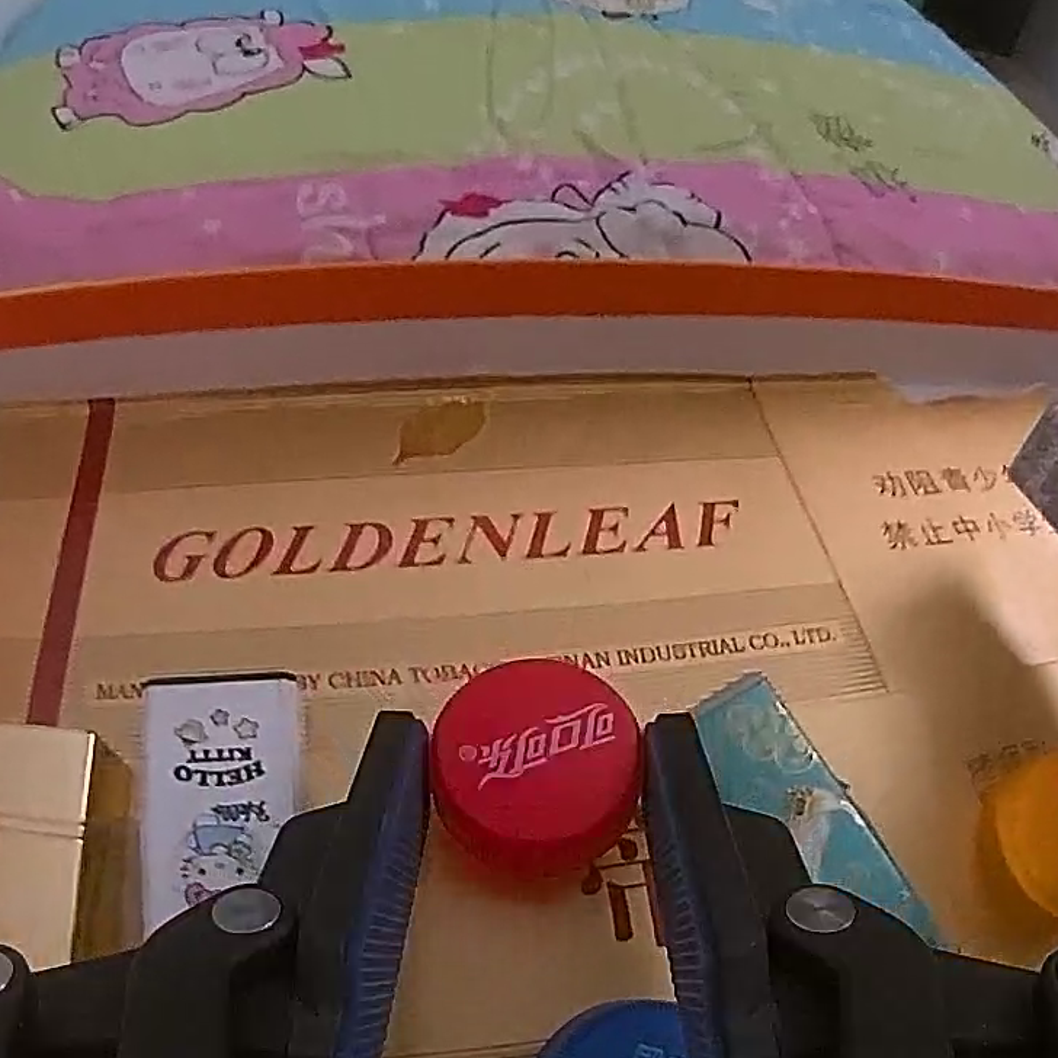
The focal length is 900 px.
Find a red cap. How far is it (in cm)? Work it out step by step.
Pixel: (538, 747)
Opposite edges: (535, 660), (535, 875)
Span in pixels = 875 − 660 = 215 px
Physical span ≈ 3.0 cm
Distance = focal length × physical span ÷ span in pixels = 900 × 3.0 ÷ 215 = 12.6 cm
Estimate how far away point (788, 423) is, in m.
0.20
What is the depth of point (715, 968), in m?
0.07
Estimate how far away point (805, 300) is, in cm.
19.4
